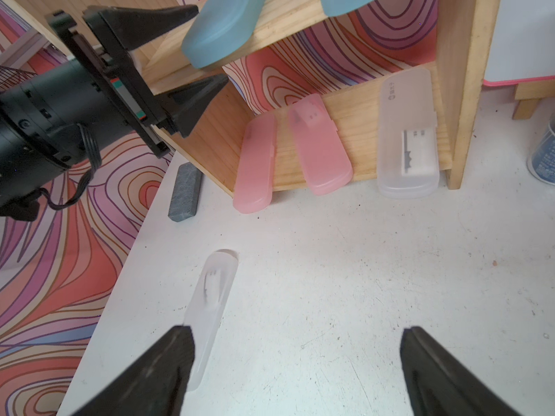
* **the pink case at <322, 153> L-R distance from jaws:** Right 1.3 inches.
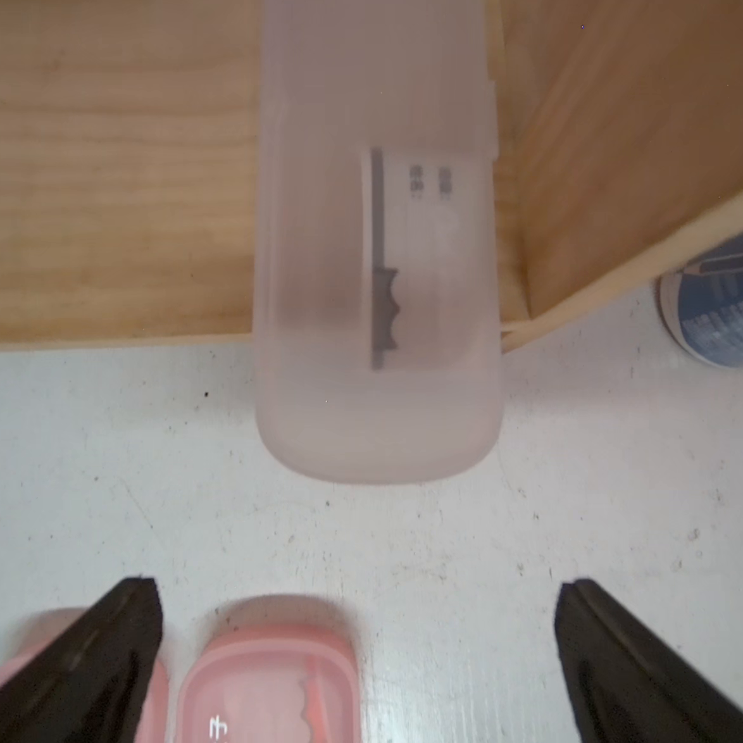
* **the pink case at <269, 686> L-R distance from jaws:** Left 1.6 inches.
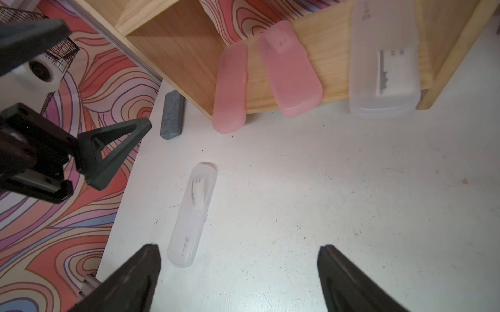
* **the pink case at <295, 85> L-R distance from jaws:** Right 3.6 inches.
